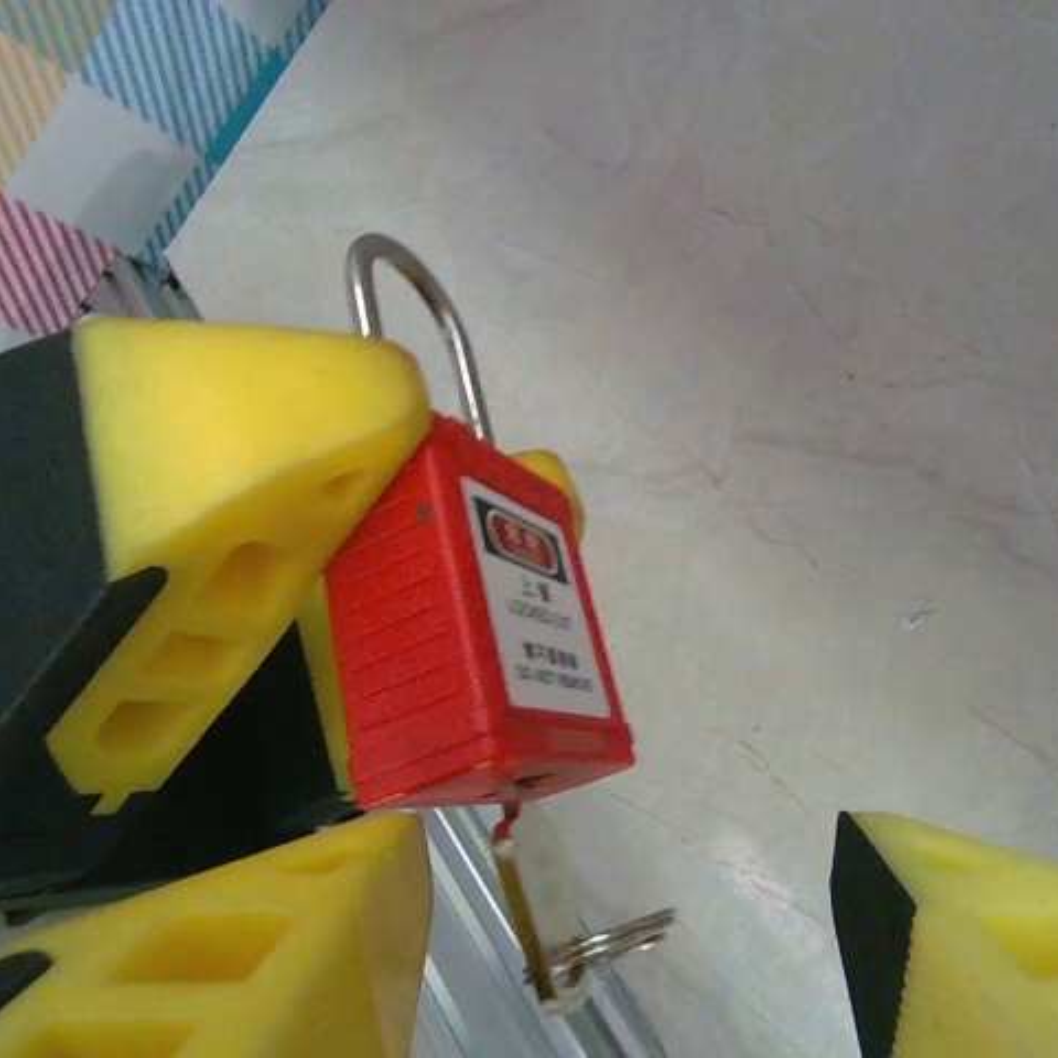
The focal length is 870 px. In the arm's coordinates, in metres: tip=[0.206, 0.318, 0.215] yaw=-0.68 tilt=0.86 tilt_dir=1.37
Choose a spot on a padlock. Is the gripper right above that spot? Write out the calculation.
Padlock: pixel (479, 695)
Going straight down, the gripper lands at: (944, 804)
Offset right in the image ~ -0.013 m
Offset up in the image ~ 0.018 m
Image right, in the arm's axes = (cos(yaw), sin(yaw)) = (cos(-0.68), sin(-0.68)) = (0.778, -0.629)
Image up, in the arm's axes = (-sin(yaw), cos(yaw)) = (0.629, 0.778)
Move = offset right * image right + offset up * image up = -0.013 * (0.778, -0.629) + 0.018 * (0.629, 0.778) = (0.001, 0.022) m
New position = tip + move = (0.206, 0.318) + (0.001, 0.022) = (0.207, 0.340) m
Length of the move = sqrt(0.001**2 + 0.022**2) = 0.022 m
Lined up (within 0.02 m)? 0.022 >= 0.02, so no
